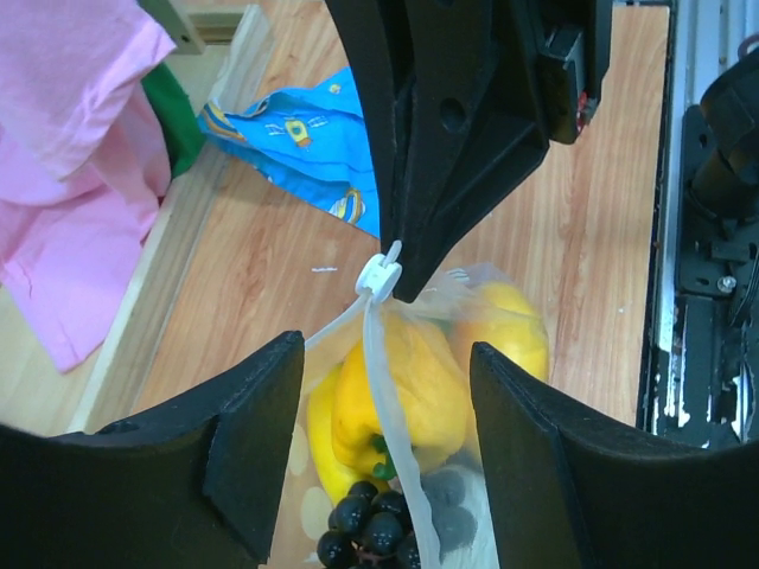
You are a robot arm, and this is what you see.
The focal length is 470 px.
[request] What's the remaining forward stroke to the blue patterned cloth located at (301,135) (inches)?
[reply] 13.4 in
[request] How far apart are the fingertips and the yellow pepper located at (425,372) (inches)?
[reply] 3.7 in
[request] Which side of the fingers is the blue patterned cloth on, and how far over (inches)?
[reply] left 3.7 in
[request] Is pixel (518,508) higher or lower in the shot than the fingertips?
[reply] lower
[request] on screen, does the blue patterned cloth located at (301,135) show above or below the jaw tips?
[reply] above
